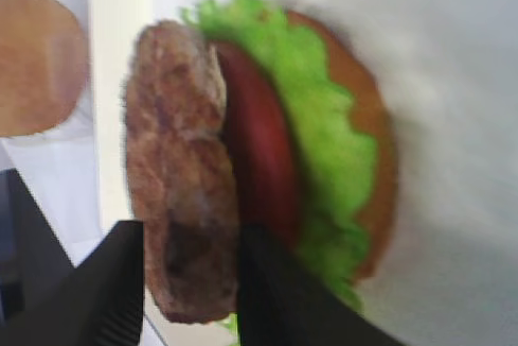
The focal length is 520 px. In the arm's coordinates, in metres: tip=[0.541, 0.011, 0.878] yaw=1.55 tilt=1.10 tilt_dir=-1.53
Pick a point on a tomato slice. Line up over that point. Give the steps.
Tomato slice: at (264, 158)
Spot straight below the gripper: (196, 248)
Offset right in the image ≈ -0.004 m
Offset up in the image ≈ 0.017 m
Image right, in the arm's axes = (cos(yaw), sin(yaw)) = (cos(1.55), sin(1.55)) = (0.021, 1.000)
Image up, in the arm's axes = (-sin(yaw), cos(yaw)) = (-1.000, 0.021)
Move = offset right × image right + offset up × image up = -0.004 × (0.021, 1.000) + 0.017 × (-1.000, 0.021) = (-0.017, -0.004) m
Target = tip + move = (0.541, 0.011) + (-0.017, -0.004) = (0.524, 0.007) m
Length of the move = √((-0.017)² + (-0.004)²) = 0.017 m
Lined up before moving (within 0.02 m)? 0.017 < 0.02, so yes
